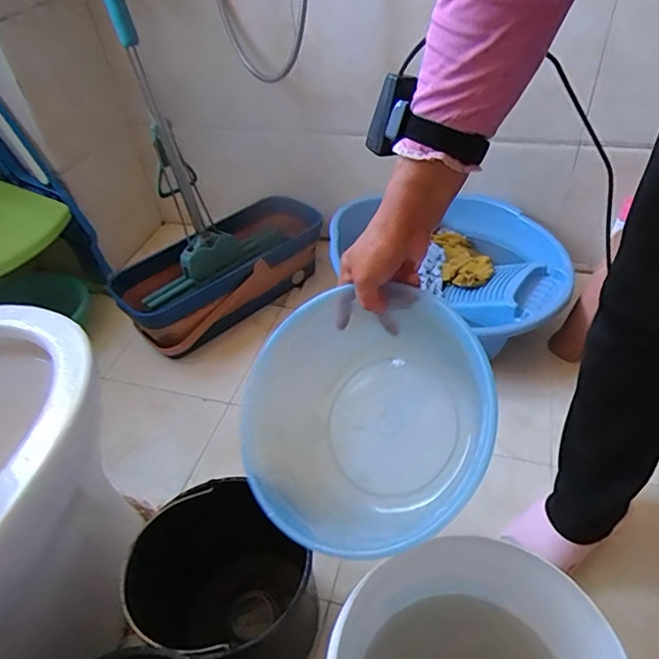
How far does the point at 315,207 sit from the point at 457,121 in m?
0.90

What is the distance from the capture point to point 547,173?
1.08m

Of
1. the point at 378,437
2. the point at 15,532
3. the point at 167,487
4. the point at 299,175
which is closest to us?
the point at 15,532

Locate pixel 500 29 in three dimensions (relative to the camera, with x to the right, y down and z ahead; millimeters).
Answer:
(125, -219, 377)

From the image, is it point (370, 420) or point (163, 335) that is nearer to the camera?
point (370, 420)

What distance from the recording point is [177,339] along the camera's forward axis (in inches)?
41.72

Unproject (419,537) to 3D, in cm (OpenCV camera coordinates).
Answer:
(7.5, 17.4, 43.4)

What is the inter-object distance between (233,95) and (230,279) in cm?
41.5

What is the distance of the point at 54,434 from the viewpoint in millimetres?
505

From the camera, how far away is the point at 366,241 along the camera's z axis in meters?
0.50

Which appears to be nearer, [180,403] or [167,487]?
[167,487]

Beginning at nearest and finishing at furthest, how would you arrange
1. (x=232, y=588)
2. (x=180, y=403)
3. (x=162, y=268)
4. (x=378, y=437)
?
(x=378, y=437) → (x=232, y=588) → (x=180, y=403) → (x=162, y=268)

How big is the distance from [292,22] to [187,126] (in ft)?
1.04

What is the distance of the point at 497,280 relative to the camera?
3.356ft

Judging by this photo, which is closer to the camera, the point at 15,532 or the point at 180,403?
the point at 15,532

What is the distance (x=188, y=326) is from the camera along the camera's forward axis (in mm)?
1058

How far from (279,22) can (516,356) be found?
2.809ft

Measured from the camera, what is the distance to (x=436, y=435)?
0.55 metres

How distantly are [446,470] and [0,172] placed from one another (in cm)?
116.6

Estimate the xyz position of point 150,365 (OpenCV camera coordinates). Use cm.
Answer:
(-38.1, 7.6, 111.0)

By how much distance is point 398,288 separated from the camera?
51.2 cm

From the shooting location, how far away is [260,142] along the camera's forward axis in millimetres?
1213

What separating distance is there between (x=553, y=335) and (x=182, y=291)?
793 millimetres
